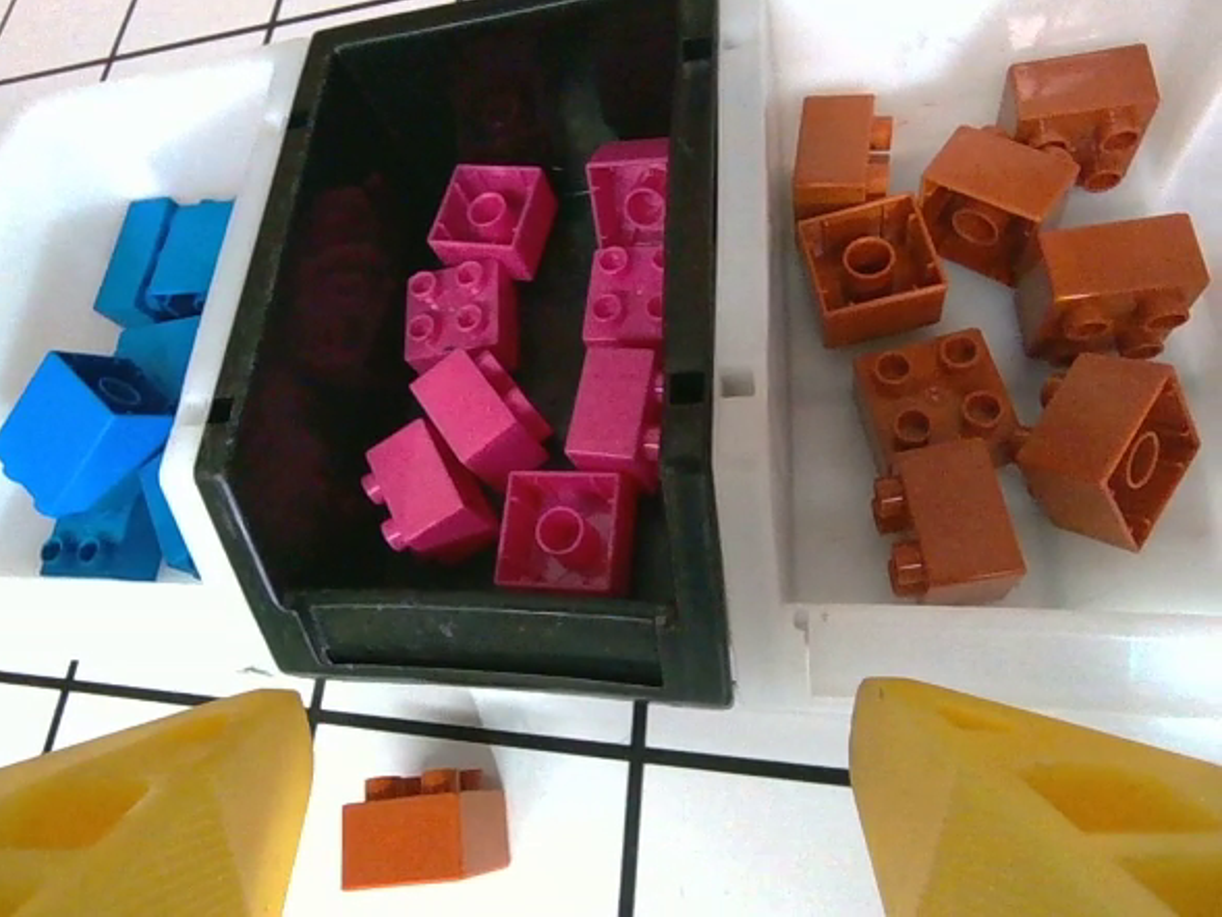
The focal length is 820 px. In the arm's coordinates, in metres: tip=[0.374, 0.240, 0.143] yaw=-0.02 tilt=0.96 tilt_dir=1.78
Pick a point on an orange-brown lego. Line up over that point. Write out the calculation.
Orange-brown lego: pixel (426, 828)
Where the gripper would land: (736, 785)
Error right in the image ≈ -0.069 m
Error up in the image ≈ -0.009 m
Image right, in the arm's axes = (cos(yaw), sin(yaw)) = (cos(-0.02), sin(-0.02)) = (1.000, -0.020)
Image up, in the arm's axes = (-sin(yaw), cos(yaw)) = (0.020, 1.000)
Move = error right × image right + error up × image up = -0.069 × (1.000, -0.020) + (-0.009) × (0.020, 1.000) = (-0.069, -0.008) m
New position = tip + move = (0.374, 0.240) + (-0.069, -0.008) = (0.305, 0.232) m
Distance to move = √((-0.069)² + (-0.008)²) = 0.069 m
Lined up before moving (within 0.02 m)? 0.069 ≥ 0.02, so no
